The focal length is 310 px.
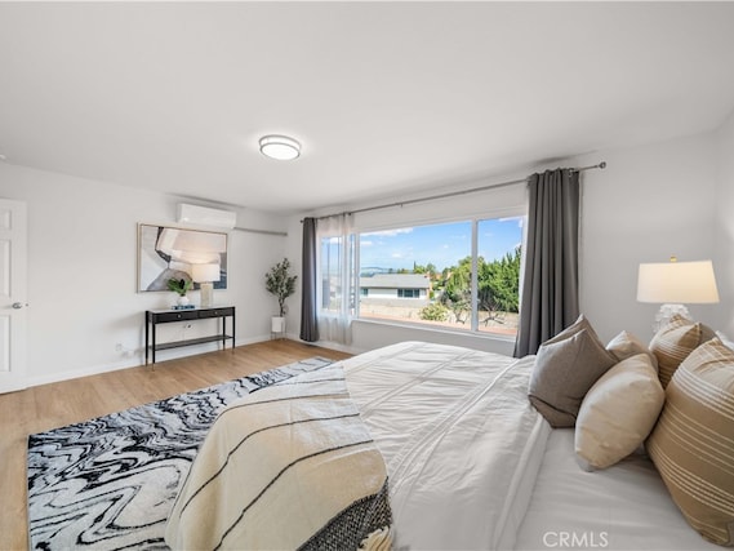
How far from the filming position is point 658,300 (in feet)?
7.10

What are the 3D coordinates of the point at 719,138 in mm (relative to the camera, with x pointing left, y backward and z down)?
(-2703, -2538, -1058)

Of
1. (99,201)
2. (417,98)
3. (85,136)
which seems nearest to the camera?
(417,98)

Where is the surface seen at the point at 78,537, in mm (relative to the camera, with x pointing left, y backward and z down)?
(1375, -1388, 1241)

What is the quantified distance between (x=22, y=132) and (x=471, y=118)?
360 centimetres

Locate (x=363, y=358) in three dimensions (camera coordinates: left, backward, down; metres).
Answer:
(0.04, -2.16, 0.58)

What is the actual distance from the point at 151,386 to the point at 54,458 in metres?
1.36

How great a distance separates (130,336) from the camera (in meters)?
3.99

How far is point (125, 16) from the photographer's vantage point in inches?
52.8

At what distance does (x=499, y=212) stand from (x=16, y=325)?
5.40 metres

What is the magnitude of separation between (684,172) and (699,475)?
114 inches

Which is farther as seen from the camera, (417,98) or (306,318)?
(306,318)

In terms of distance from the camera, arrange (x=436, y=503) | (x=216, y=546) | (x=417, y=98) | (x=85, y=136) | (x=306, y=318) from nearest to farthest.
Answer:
(x=436, y=503), (x=216, y=546), (x=417, y=98), (x=85, y=136), (x=306, y=318)

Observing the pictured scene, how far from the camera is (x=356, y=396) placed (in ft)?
4.94

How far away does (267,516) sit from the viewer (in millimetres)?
944

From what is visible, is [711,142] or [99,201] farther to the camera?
[99,201]

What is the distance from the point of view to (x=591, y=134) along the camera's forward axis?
263 centimetres

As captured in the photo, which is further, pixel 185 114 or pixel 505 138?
pixel 505 138

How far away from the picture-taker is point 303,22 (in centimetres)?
142

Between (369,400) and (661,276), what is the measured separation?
2.16 metres

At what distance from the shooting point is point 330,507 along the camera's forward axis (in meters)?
0.86

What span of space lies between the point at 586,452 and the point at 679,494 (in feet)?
0.75

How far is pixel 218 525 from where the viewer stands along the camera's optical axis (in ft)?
3.65
